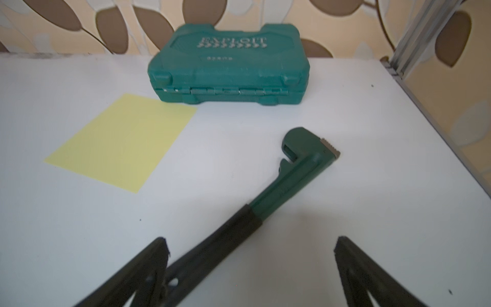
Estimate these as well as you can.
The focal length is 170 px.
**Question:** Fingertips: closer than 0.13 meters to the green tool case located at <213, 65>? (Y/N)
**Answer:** N

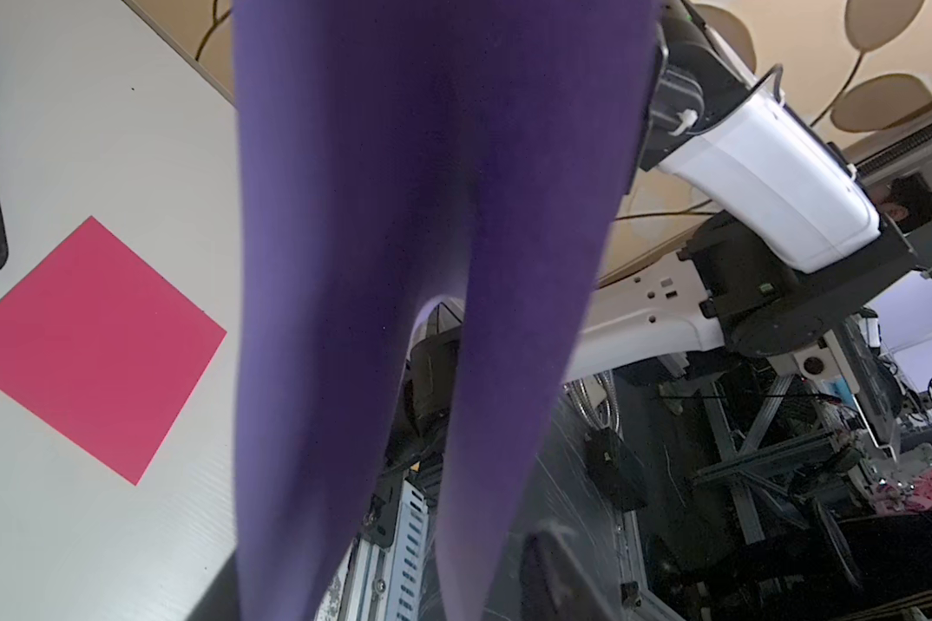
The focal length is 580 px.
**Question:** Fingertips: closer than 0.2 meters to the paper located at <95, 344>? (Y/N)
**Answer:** N

